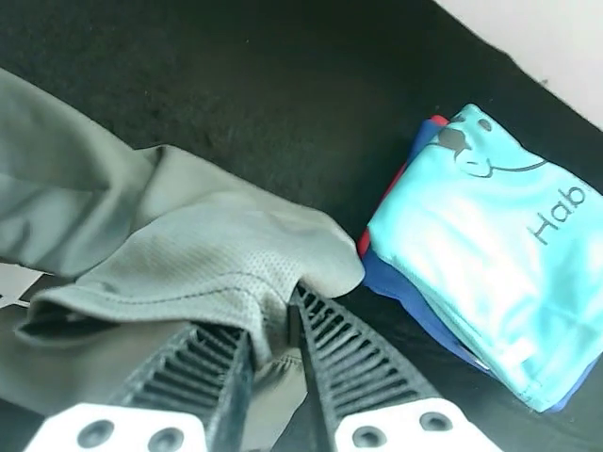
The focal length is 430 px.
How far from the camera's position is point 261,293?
0.118m

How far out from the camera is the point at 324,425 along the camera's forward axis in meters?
0.079

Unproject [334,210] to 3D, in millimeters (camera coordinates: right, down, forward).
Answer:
(28, -8, 327)

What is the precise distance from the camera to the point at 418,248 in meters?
0.252

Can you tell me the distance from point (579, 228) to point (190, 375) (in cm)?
28.1

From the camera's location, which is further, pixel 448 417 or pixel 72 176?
pixel 72 176

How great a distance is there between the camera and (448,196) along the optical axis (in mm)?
268

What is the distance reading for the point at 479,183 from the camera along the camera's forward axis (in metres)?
0.275

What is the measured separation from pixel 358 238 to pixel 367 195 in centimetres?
3.8

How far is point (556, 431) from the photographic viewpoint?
1.110 ft

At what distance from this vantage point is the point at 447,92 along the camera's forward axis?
0.397 m

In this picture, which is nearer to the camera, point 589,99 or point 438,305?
point 438,305

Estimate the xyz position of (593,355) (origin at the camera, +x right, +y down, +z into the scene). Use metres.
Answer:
(0.176, 0.080, 0.254)

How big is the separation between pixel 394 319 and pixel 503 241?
97mm

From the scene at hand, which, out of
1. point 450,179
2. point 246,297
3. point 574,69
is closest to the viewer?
point 246,297

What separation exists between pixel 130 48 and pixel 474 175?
0.255 meters

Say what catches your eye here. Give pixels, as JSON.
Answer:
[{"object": "hem", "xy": [217, 282]}]

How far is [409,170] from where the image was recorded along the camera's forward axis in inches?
10.95
